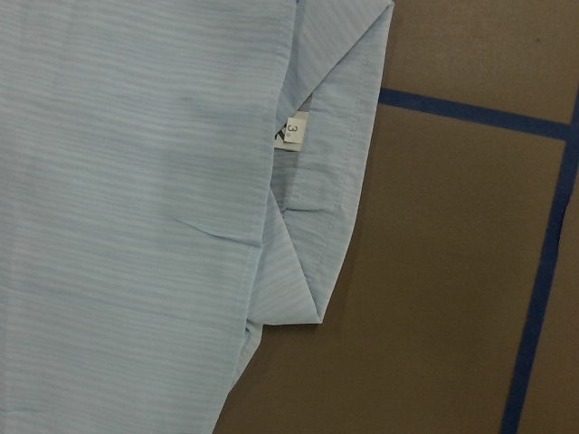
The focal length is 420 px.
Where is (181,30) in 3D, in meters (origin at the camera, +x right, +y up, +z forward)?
(-0.069, 0.117, 0.262)

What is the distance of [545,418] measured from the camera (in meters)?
0.242

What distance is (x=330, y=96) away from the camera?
10.11 inches

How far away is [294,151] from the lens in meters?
0.259

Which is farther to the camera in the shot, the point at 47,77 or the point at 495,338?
the point at 47,77

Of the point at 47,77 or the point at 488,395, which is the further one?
the point at 47,77

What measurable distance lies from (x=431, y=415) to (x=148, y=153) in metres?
0.233

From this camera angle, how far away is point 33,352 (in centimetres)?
26.7

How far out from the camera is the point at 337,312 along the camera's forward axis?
255mm

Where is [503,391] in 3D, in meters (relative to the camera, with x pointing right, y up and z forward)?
(0.125, -0.104, 0.245)

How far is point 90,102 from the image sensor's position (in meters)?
0.265

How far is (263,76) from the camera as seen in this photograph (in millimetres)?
258

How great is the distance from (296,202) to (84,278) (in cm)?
14.1

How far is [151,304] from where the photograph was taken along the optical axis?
257mm

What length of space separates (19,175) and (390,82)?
0.793 ft

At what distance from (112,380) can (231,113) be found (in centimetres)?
18.3

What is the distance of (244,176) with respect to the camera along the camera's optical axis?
0.843 ft

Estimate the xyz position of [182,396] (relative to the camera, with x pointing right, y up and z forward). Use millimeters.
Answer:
(-67, -112, 259)

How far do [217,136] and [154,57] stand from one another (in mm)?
65

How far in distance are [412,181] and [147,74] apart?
0.585 ft
